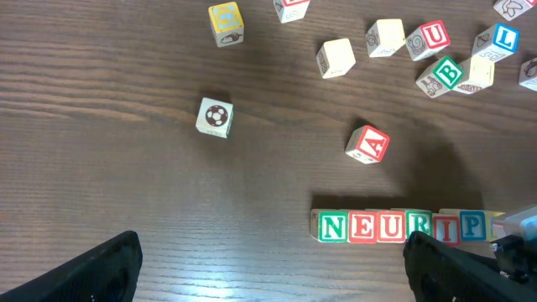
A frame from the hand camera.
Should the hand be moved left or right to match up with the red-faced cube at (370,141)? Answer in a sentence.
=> In this image, the red-faced cube at (370,141) sits on the gripper's right.
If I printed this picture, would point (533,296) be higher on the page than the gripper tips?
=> No.
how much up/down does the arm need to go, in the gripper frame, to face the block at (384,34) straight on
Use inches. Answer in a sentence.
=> Seen from the wrist camera, the block at (384,34) sits off the gripper axis vertically, at 2.2 inches up.
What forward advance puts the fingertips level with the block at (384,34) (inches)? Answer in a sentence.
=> To be level with the block at (384,34), the gripper must still advance 10.0 inches.
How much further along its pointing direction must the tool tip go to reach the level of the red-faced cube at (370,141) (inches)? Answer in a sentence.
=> Looking down the gripper's axis, the fingertips are behind the red-faced cube at (370,141) by 7.3 inches.
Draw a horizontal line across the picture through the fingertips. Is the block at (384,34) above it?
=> Yes.
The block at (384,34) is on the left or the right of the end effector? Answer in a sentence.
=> Relative to the end effector, the block at (384,34) falls on the right.
